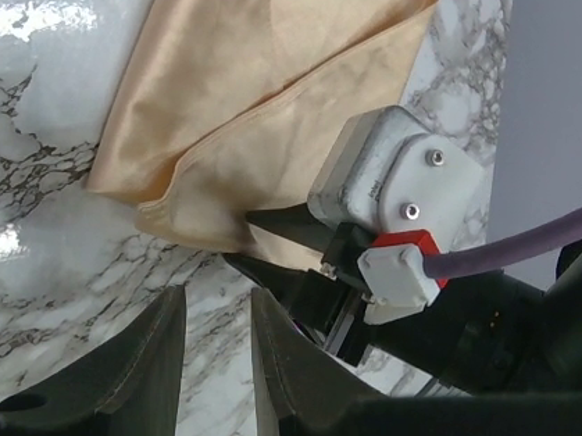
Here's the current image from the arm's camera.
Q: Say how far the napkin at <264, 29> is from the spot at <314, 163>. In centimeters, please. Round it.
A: 10 cm or so.
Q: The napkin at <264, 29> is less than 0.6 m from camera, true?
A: Yes
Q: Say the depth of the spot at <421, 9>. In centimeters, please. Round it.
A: Maybe 44 cm.
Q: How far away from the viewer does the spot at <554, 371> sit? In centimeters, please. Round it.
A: It's 21 cm away.
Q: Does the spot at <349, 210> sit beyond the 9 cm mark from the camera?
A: Yes
